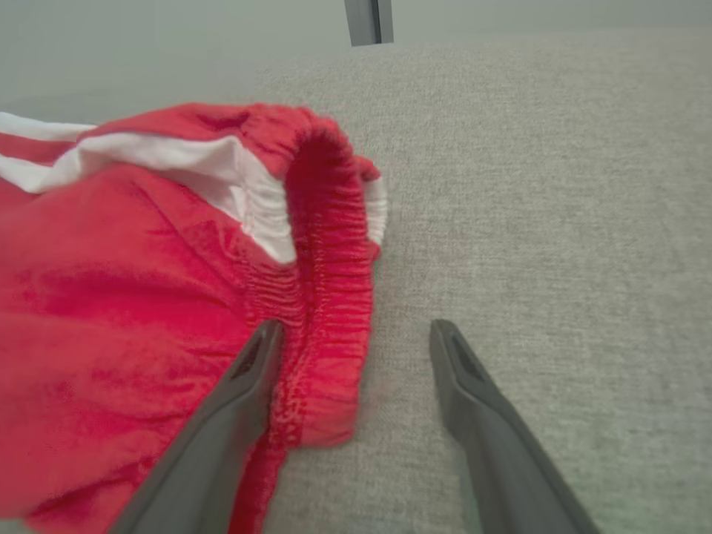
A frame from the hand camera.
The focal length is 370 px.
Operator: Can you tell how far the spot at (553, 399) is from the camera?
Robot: 8.6 centimetres
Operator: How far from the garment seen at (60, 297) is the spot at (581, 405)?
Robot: 15.1 centimetres
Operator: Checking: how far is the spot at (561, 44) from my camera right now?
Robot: 21.8 centimetres
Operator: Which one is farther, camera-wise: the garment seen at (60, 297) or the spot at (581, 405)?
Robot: the garment seen at (60, 297)
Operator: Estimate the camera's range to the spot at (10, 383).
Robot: 8.9 centimetres
